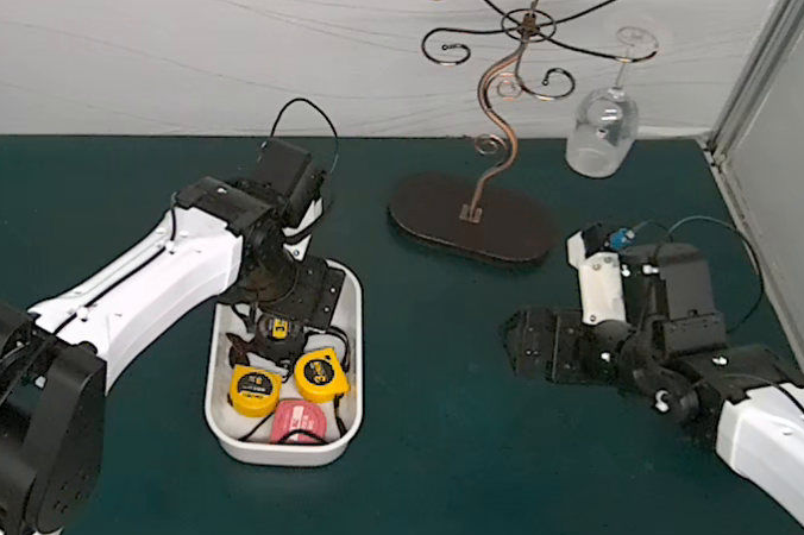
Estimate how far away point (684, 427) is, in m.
0.635
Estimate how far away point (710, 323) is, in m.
0.665
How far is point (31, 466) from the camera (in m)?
0.527
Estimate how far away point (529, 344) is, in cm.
78.9
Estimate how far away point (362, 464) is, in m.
0.916
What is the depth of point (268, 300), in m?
0.833
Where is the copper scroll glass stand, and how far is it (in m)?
(440, 212), 1.136 m
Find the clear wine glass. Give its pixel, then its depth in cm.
(605, 126), 96.6 cm
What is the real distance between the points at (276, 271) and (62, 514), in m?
0.312
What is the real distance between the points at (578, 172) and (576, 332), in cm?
26.6
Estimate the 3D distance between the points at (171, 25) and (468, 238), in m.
0.469
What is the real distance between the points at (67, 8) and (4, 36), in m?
0.096
